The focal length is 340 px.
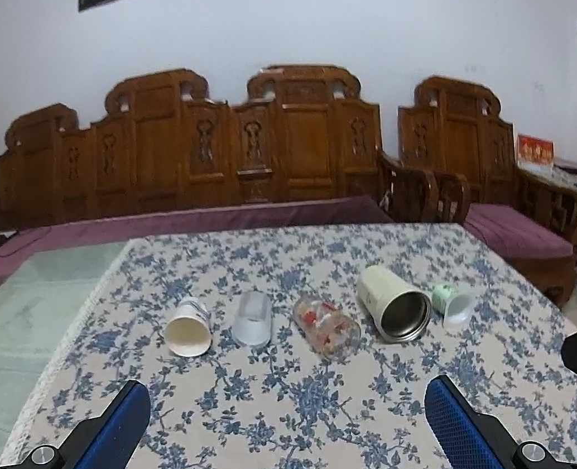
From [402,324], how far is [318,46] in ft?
4.699

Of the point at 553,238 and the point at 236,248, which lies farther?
the point at 553,238

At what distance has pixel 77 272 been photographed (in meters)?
0.757

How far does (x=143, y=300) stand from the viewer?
0.623 metres

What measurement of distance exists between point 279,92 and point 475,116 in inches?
40.14

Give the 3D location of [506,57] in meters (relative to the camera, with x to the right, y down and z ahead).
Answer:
(1.216, -1.060, 1.474)

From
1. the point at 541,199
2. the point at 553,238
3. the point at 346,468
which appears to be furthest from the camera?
the point at 541,199

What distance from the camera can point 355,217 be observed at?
1.367 m

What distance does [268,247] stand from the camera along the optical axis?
0.841 meters

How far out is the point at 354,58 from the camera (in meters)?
1.503

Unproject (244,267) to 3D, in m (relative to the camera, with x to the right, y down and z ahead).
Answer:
(-0.097, 0.072, 0.745)

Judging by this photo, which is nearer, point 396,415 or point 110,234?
point 396,415

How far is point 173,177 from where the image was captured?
5.081 ft

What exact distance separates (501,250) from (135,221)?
150.3 centimetres

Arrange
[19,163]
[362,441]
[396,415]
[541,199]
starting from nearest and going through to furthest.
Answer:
1. [362,441]
2. [396,415]
3. [541,199]
4. [19,163]

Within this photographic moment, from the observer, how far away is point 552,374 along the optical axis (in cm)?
39.2

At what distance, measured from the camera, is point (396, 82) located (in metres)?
1.546

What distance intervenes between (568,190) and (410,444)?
1508 mm

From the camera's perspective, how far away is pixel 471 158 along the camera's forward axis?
1.591 metres

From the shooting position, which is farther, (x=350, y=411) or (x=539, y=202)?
(x=539, y=202)

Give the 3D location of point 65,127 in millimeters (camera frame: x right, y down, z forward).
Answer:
(-1161, -609, 1476)

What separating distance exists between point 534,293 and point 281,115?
128.2cm

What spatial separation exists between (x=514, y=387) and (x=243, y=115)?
1.480 m
